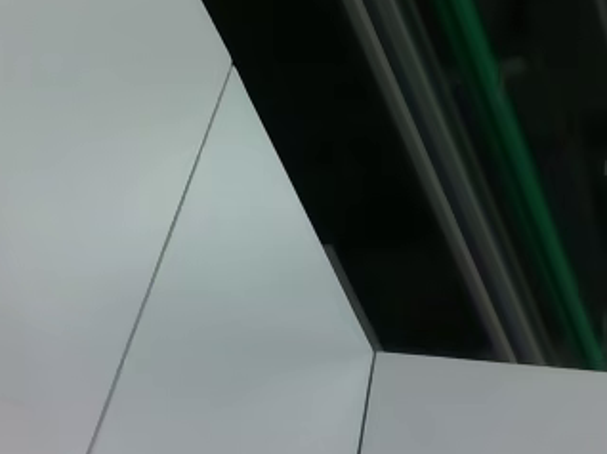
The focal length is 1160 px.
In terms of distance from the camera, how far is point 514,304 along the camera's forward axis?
2.988m

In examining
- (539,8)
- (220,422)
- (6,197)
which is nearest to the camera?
(6,197)

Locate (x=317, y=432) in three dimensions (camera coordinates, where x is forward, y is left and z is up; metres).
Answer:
(0.997, -0.011, -0.172)

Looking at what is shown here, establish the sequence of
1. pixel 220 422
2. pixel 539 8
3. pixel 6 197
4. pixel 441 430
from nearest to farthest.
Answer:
pixel 6 197
pixel 220 422
pixel 441 430
pixel 539 8

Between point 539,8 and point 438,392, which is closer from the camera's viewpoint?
point 438,392

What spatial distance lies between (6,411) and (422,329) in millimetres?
2537

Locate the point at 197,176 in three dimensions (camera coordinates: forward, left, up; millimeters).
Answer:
(843, 77, 37)

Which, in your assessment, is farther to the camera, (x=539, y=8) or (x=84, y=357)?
(x=539, y=8)

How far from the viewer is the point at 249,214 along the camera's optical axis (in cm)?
91.7

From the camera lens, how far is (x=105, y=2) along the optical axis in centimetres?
75.2

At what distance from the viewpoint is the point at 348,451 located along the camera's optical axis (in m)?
1.063

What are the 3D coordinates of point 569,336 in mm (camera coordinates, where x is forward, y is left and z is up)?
(3276, -716, -294)

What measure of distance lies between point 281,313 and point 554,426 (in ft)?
0.996

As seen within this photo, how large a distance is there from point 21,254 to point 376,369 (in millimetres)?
572

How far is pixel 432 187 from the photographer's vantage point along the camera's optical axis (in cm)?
272.3

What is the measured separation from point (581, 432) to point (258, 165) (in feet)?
1.297

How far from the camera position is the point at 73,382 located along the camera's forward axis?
67.7 cm

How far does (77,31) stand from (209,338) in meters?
0.247

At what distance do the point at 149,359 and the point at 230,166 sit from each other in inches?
7.72

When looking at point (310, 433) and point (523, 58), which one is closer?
point (310, 433)

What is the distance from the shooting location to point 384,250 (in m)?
2.939

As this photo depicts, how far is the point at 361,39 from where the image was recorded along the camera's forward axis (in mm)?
2397

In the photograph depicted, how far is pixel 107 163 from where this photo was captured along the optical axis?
2.407 ft
